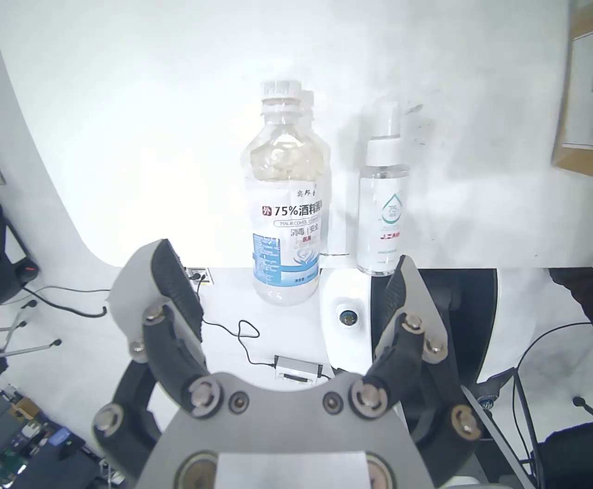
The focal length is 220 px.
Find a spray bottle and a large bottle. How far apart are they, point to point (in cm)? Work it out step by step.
Spray bottle: pixel (382, 217), depth ~ 17.5 cm
Large bottle: pixel (288, 223), depth ~ 16.8 cm
Difference in the image plane ~ 7.5 cm
Depth difference = 17.5 - 16.8 = 0.7 cm
Total distance = sqrt(difference in the image plane**2 + depth difference**2) = sqrt(7.5**2 + 0.7**2) = 7.5 cm
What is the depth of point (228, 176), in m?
0.227
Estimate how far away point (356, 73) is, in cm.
16.6
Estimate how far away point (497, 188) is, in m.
0.181
